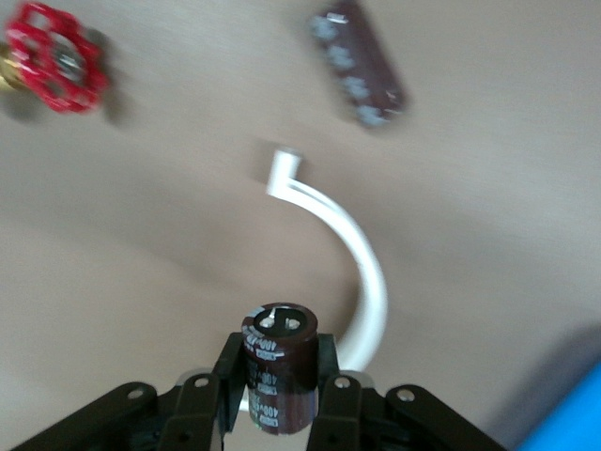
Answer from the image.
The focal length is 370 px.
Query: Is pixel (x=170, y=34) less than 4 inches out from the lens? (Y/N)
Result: N
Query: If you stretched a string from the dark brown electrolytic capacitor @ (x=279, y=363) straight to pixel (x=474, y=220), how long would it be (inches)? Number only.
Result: 6.6
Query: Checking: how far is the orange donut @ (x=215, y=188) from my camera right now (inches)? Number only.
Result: Not in this picture
